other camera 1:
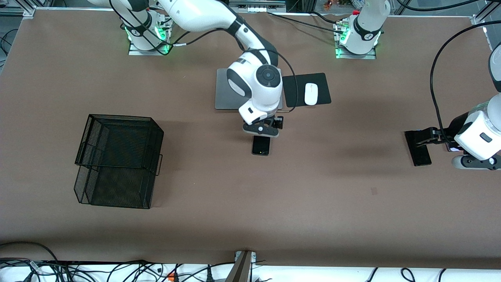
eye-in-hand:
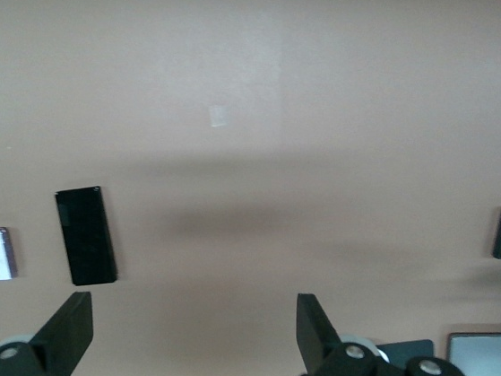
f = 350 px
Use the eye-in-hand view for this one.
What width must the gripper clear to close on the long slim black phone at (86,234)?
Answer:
0.076m
